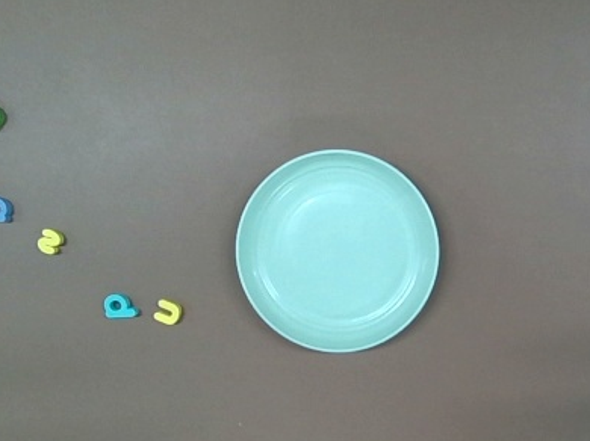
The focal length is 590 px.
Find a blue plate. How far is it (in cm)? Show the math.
Position in the image: (338, 246)
Edge pixels: (337, 150), (337, 352)
Span in pixels = 352 - 150 = 202 px
True span ≈ 20.0 cm
Distance from the camera = focal length · true span / span in pixels = 590 · 20.0 / 202 = 58.4 cm
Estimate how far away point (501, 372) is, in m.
0.61
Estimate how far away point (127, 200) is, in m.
0.59
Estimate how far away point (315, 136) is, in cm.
57.7
